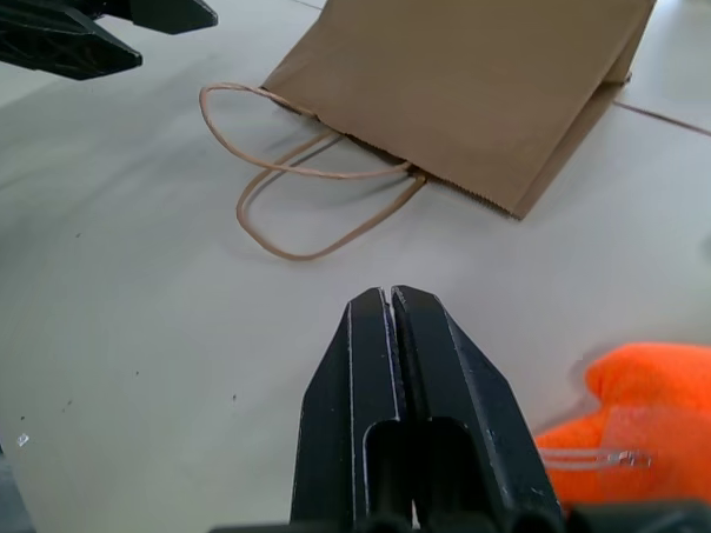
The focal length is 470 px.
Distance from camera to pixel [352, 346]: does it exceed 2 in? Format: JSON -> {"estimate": true}
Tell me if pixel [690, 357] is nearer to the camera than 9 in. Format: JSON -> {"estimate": true}
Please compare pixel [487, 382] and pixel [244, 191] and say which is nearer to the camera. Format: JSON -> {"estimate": "pixel [487, 382]"}
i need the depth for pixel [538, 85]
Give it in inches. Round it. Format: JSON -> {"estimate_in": 9}
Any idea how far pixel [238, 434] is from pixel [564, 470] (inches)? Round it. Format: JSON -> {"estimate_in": 5}
